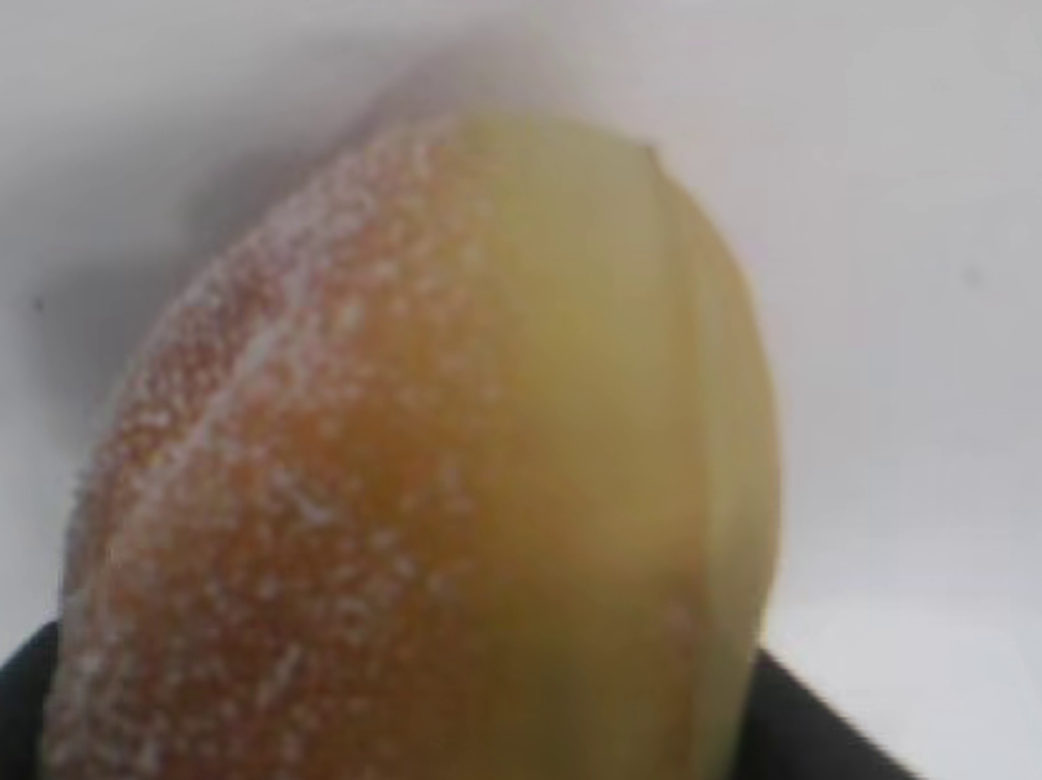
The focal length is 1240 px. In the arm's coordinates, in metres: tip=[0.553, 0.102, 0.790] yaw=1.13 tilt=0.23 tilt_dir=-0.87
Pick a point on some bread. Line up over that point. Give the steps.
Bread: pixel (424, 542)
Where the gripper would land: (412, 524)
Gap right in the picture ≈ 0.003 m
Gap up in the picture ≈ 0.038 m
Picture right, in the arm's axes = (cos(yaw), sin(yaw)) = (cos(1.13), sin(1.13)) = (0.427, 0.904)
Picture up, in the arm's axes = (-sin(yaw), cos(yaw)) = (-0.904, 0.427)
Move = gap right * picture right + gap up * picture up = 0.003 * (0.427, 0.904) + 0.038 * (-0.904, 0.427) = (-0.033, 0.019) m
Target = tip + move = (0.553, 0.102) + (-0.033, 0.019) = (0.520, 0.121) m
Length of the move = sqrt((-0.033)^2 + 0.019^2) = 0.038 m
Already lined up (within 0.02 m)? 0.038 >= 0.02, so no
